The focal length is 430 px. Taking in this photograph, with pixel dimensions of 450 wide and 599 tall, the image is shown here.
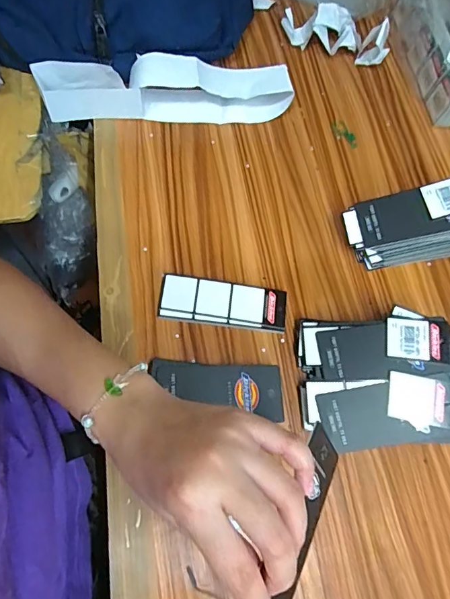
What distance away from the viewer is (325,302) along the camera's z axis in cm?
44.7

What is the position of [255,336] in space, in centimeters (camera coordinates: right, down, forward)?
(2.7, 3.4, 41.9)

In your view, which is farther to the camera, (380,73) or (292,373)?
(380,73)

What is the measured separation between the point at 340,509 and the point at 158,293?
24.3cm

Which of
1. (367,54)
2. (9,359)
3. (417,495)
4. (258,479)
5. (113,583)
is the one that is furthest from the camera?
(367,54)

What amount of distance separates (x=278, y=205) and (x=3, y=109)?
1.088 feet

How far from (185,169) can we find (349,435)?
0.311m

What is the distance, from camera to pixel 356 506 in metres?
0.386

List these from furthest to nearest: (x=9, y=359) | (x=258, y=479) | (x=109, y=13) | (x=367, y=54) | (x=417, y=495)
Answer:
1. (x=367, y=54)
2. (x=109, y=13)
3. (x=417, y=495)
4. (x=9, y=359)
5. (x=258, y=479)

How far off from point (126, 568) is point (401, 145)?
1.726ft

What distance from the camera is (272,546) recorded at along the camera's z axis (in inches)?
8.09

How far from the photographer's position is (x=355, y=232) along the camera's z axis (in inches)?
17.11

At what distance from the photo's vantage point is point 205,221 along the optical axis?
455mm

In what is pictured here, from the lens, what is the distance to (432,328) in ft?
1.307

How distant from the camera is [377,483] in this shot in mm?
395

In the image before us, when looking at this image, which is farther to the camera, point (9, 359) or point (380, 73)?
point (380, 73)

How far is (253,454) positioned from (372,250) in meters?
0.272

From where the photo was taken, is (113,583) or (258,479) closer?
(258,479)

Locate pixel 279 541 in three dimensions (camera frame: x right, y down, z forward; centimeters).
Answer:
(2.3, 10.9, 20.6)

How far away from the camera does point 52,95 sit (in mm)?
449

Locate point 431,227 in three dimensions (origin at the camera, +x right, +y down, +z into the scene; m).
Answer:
(0.185, -0.067, 0.413)

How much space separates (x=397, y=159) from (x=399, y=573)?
42.1 centimetres

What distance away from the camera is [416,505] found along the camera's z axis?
0.396 metres
